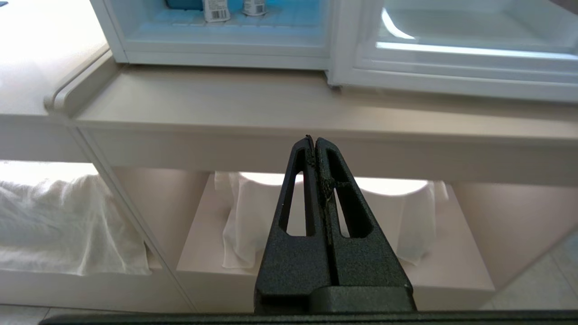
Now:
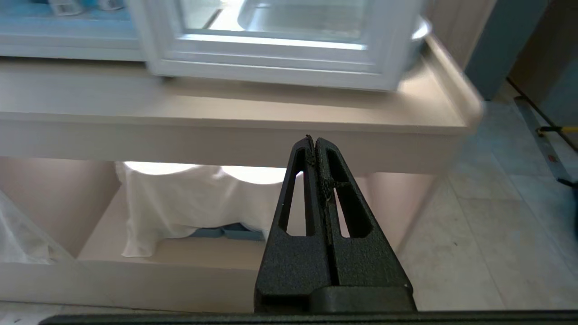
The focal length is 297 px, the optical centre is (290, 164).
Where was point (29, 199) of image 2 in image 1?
[148, 210]
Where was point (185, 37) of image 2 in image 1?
[379, 45]
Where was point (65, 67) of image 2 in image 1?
[221, 75]
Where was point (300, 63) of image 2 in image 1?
[505, 74]
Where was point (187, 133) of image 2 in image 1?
[378, 146]
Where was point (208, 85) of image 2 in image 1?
[385, 95]
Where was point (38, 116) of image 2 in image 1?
[223, 128]
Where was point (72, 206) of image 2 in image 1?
[174, 216]
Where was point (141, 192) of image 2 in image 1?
[252, 202]
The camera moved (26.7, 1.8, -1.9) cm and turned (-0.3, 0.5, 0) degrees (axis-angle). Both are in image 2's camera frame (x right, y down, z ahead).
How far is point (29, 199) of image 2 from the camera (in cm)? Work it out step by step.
In image 1: (148, 210)
Lens distortion: small
Without the rotation = (148, 210) rotated by (0.3, -0.5, 0) degrees = (145, 209)
Disparity in x = 145 - 29 = 116 px
Pixels from centre = 145 - 290 = -145 px
Depth = (focal length * move right - pixels from centre * move ahead) / disparity = (297 * 26.7 - (-145) * (-1.9)) / 116 = (7929.9 - 275.5) / 116 = 7654.4 / 116 = 66.0 cm
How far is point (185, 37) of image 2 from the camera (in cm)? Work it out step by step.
In image 1: (379, 45)
Lens distortion: small
Without the rotation = (379, 45) rotated by (0.3, -0.5, 0) degrees = (376, 44)
Disparity in x = 376 - 185 = 191 px
Pixels from centre = 376 - 290 = 86 px
Depth = (focal length * move right - pixels from centre * move ahead) / disparity = (297 * 26.7 - 86 * (-1.9)) / 191 = (7929.9 - (-163.4)) / 191 = 8093.3 / 191 = 42.4 cm
